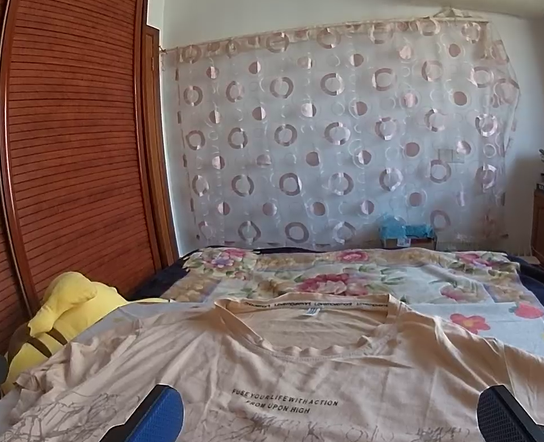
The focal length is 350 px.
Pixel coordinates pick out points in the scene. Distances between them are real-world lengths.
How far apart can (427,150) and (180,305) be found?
184.1 cm

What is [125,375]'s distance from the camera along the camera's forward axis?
1.136 ft

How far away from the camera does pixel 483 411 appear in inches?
3.20

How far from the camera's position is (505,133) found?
1739 mm

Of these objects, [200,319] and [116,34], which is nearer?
[200,319]

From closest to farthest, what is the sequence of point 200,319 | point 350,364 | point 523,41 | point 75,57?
point 350,364 < point 200,319 < point 75,57 < point 523,41

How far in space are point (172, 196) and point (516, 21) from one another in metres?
2.629

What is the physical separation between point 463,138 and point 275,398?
2.026m

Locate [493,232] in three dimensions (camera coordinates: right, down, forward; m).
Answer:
(1.364, 0.024, 1.863)

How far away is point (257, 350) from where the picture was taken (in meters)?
0.367

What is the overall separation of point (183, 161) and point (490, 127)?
1.986 m

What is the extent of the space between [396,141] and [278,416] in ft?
6.483

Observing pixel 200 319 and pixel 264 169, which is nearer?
pixel 200 319

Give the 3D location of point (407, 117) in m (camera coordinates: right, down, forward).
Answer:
(0.773, -0.647, 1.927)

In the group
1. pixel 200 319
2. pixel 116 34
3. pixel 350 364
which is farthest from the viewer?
pixel 116 34

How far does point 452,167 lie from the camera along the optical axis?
188.7 centimetres

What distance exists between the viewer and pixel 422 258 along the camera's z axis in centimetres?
133.3

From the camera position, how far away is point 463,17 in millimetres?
1687

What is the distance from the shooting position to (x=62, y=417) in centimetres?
27.3

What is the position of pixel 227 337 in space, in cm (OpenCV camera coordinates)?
(-5.7, 13.8, 40.4)

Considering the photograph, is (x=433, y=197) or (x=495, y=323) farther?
(x=433, y=197)

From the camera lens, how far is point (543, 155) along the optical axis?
1572mm

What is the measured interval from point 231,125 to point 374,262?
1.375 meters
